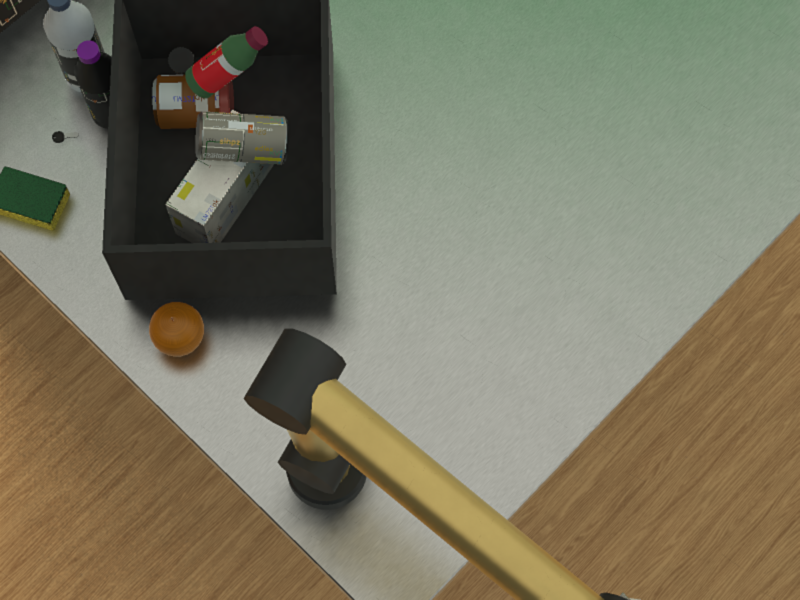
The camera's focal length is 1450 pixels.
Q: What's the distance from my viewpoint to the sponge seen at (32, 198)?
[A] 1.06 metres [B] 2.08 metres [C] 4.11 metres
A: B
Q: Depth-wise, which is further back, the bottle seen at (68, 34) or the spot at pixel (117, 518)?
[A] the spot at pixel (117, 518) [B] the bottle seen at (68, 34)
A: A
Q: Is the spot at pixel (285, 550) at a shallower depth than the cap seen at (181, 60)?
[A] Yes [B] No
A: B
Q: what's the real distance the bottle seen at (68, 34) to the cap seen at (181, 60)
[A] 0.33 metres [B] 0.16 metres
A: B
